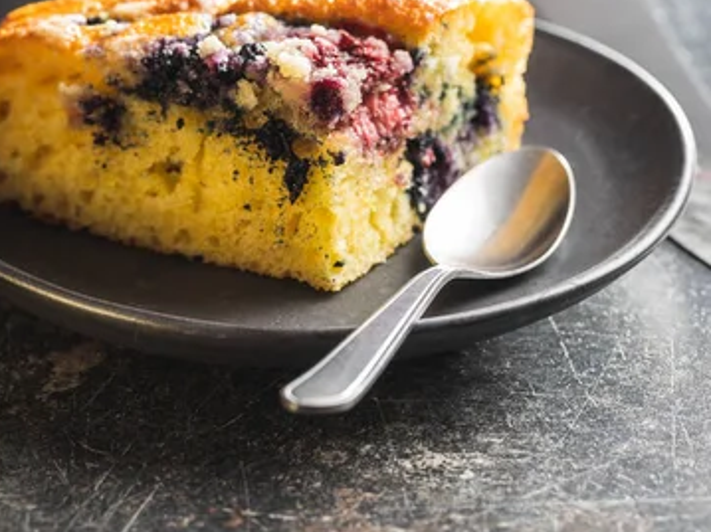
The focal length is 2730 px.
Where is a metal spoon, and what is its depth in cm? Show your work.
Location: (454, 246)
Edges: (292, 412), (563, 157)
Apparent size = sqrt((563 - 292)^2 + (412 - 157)^2) = 372 px
Physical size: about 7.2 cm
Distance from the camera = focal length * physical size / apparent size = 2730 * 7.2 / 372 = 52.8 cm
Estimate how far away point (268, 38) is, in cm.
53.5
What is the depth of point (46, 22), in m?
0.548
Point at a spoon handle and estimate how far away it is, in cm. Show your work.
Location: (365, 351)
Edges: (292, 412), (454, 269)
Apparent size = sqrt((454 - 292)^2 + (412 - 269)^2) = 216 px
Physical size: about 3.7 cm
Distance from the camera = focal length * physical size / apparent size = 2730 * 3.7 / 216 = 46.8 cm
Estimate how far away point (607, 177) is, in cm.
55.9
